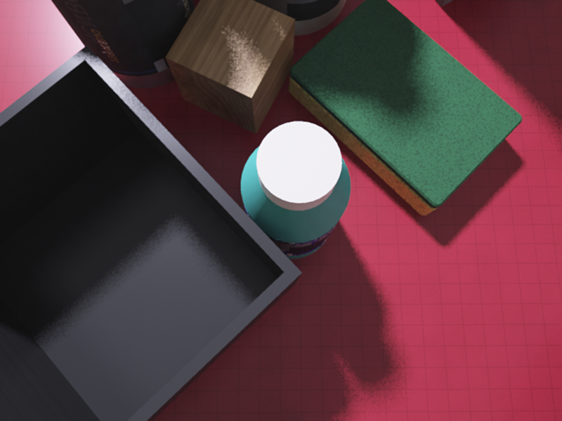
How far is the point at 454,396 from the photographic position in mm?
250

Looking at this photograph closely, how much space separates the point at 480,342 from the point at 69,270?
0.226m

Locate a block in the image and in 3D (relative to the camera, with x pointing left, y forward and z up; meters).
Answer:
(233,59), at (0.024, 0.237, 0.075)

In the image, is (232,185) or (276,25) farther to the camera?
(232,185)

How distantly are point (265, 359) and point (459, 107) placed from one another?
0.171 metres

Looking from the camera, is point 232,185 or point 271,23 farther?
point 232,185

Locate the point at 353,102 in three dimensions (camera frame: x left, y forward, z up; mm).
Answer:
(-39, 256, 58)

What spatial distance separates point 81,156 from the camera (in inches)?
10.01

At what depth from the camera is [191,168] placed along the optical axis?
191mm

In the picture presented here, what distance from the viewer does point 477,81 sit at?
0.259 metres

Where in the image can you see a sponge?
(402,103)

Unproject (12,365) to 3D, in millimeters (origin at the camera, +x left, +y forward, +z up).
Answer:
(121, 215, -70)

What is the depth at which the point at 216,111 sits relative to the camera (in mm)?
276

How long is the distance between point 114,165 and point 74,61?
82mm

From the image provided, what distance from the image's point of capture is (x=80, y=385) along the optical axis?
0.811 feet

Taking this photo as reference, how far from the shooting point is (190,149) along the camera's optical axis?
278 millimetres

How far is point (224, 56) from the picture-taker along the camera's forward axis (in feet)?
0.778

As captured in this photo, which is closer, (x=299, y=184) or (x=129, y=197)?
(x=299, y=184)

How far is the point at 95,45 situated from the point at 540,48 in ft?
0.854
